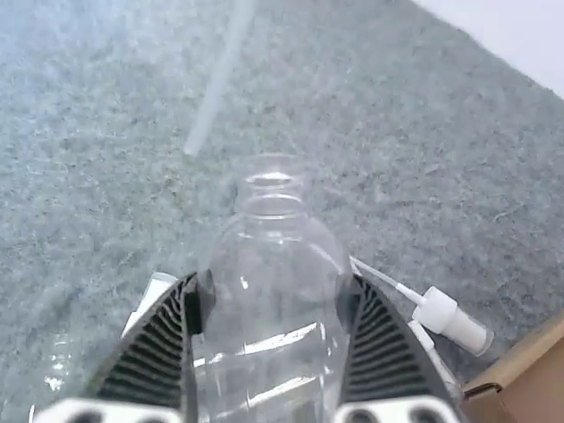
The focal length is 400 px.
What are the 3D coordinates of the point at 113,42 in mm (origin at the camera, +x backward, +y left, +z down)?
(-369, 154, -154)

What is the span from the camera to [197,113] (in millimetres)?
336

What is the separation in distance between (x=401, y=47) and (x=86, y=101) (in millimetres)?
307

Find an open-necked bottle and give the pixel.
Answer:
(270, 229)

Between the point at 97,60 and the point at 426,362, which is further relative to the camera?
the point at 97,60

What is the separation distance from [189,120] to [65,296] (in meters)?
0.161

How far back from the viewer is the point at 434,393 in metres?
0.081

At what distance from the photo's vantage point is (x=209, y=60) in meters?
0.370

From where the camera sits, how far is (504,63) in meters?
0.408

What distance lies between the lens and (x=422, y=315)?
254 millimetres

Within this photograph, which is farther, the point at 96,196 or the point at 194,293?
the point at 96,196

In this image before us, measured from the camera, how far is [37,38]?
0.367m

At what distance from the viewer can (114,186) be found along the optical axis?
289 millimetres

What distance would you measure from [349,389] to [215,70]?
0.333 meters

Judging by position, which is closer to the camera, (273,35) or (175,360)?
(175,360)

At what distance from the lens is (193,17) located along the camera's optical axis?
39.8 centimetres

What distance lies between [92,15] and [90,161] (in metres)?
0.179

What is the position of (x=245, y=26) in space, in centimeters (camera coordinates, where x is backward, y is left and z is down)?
(-40.2, 3.6, -18.3)
